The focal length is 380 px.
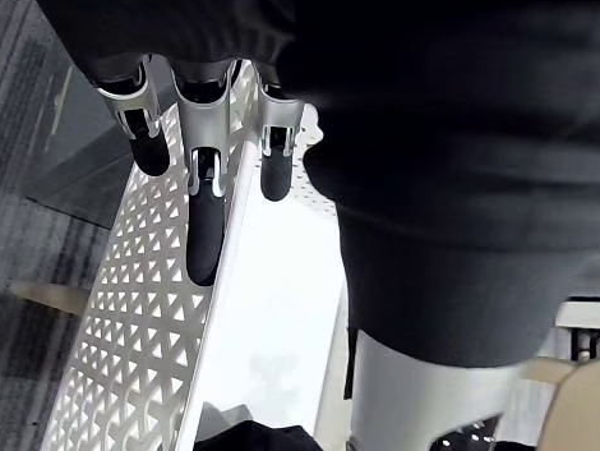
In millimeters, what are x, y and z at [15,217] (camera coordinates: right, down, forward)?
(-400, -10, 538)

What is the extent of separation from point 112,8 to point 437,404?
9.4cm

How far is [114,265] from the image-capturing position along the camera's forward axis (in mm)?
240

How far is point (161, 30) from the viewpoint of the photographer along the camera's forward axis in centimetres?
7.7

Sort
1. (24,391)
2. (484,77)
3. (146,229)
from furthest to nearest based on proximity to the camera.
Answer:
(24,391) → (146,229) → (484,77)

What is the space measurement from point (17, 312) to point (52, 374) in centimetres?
10.4

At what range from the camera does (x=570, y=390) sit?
35.9 cm

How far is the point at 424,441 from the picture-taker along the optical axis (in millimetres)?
74

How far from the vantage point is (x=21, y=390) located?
0.52 metres

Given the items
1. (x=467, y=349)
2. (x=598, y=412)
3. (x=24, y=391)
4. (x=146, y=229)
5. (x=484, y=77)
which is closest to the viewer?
(x=484, y=77)

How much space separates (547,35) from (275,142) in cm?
11.8

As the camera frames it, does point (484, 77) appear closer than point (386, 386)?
Yes

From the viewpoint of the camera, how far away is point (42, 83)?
0.58 meters

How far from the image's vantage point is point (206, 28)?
7.3 centimetres

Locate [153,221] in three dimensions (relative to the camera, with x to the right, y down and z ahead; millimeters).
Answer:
(-82, -2, 215)

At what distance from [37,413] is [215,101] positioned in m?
0.61

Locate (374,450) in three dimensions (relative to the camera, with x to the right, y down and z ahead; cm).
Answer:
(1.5, 4.7, 7.9)

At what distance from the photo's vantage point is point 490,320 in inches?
2.40

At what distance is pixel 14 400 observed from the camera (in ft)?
1.69

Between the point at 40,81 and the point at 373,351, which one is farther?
the point at 40,81

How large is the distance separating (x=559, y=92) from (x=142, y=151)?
0.15 meters

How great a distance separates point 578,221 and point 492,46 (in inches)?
1.06

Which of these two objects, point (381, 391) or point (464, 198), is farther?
point (381, 391)
